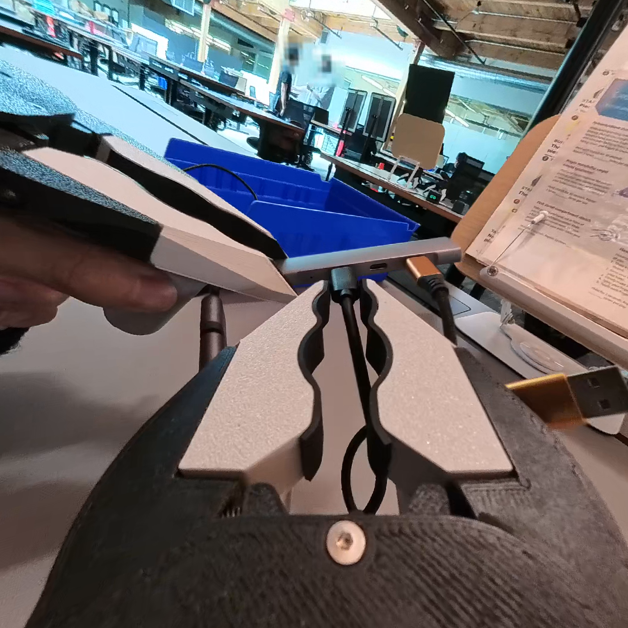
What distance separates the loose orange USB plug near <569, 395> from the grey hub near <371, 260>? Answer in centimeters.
~9.6 cm
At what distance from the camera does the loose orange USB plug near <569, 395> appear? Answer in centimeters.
~8.5 cm
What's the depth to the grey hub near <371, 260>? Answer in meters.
~0.156 m
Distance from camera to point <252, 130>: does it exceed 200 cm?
yes
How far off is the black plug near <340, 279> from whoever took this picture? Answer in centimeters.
~14.5 cm
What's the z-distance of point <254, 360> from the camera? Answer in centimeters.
~9.1 cm
